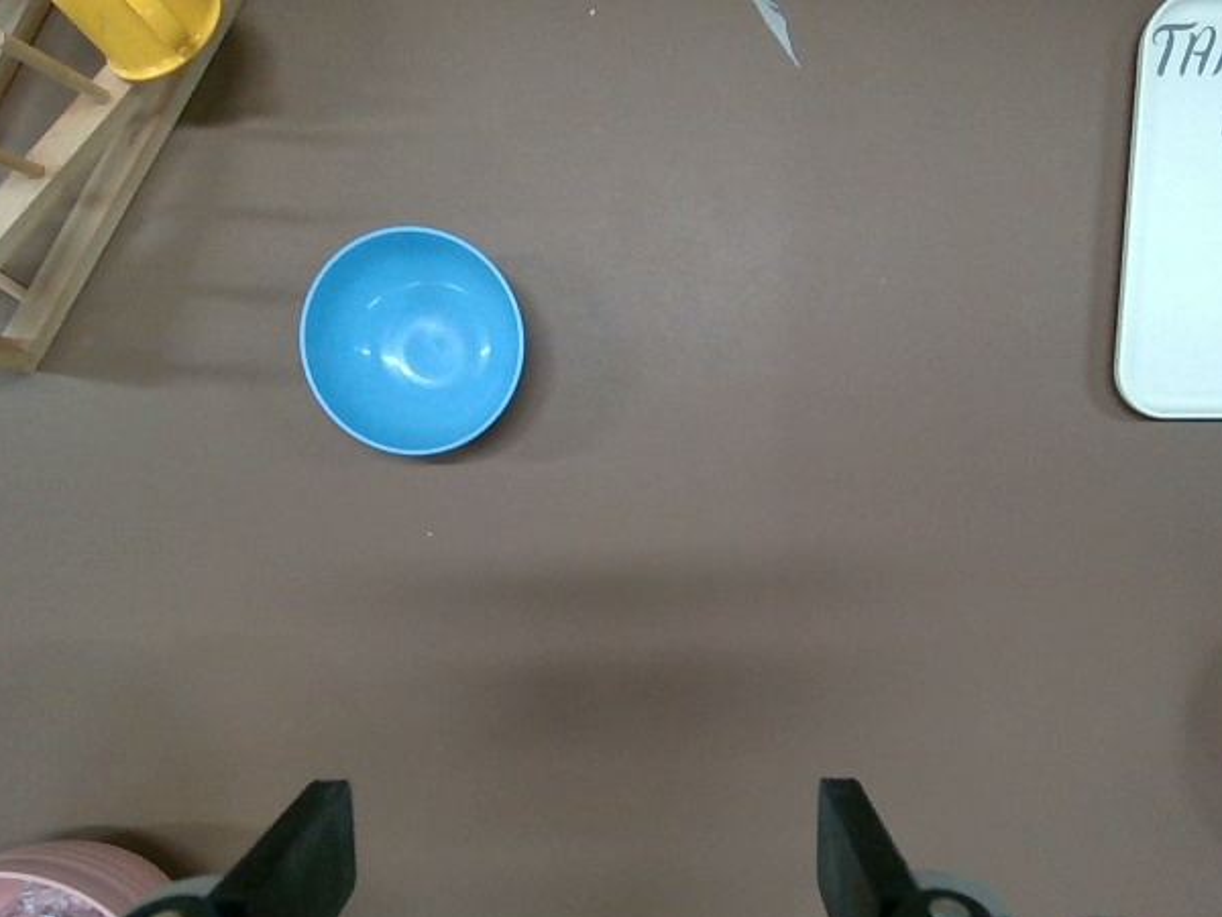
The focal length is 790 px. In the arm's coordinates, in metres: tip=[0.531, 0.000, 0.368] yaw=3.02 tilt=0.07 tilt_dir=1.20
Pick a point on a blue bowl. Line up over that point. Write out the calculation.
Blue bowl: at (412, 320)
Going straight down, the gripper lands at: (632, 505)
Error right in the picture ≈ -0.139 m
Error up in the picture ≈ 0.124 m
Picture right, in the arm's axes = (cos(yaw), sin(yaw)) = (cos(3.02), sin(3.02)) = (-0.993, 0.121)
Picture up, in the arm's axes = (-sin(yaw), cos(yaw)) = (-0.121, -0.993)
Move = error right · picture right + error up · picture up = -0.139 · (-0.993, 0.121) + 0.124 · (-0.121, -0.993) = (0.123, -0.140) m
Goal = tip + move = (0.531, 0.000) + (0.123, -0.140) = (0.654, -0.140) m
Length of the move = √(0.123² + (-0.140)²) = 0.186 m
Lined up already (within 0.02 m)? 0.186 ≥ 0.02, so no
